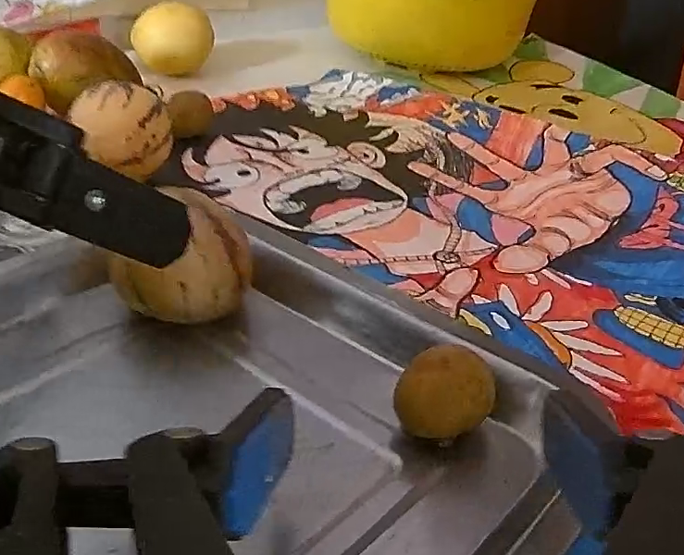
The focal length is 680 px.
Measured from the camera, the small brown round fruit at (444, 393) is 0.186 m away.
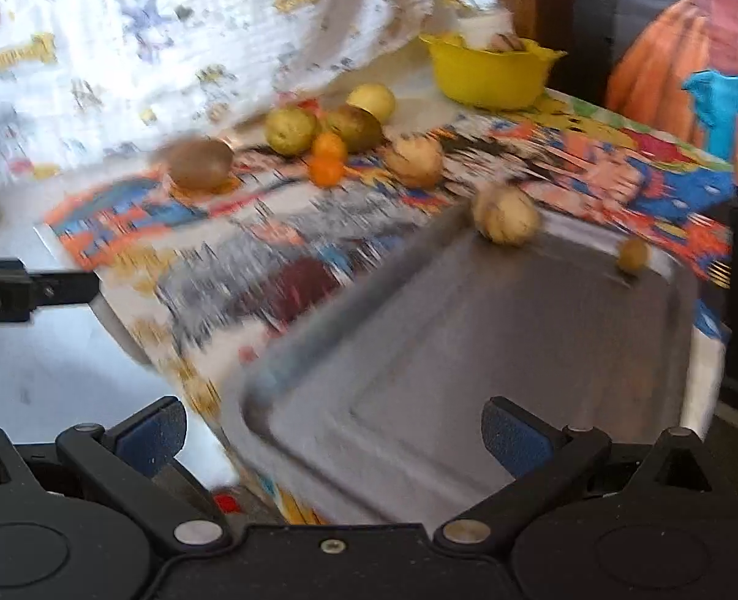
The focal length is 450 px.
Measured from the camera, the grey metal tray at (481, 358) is 0.246 m away.
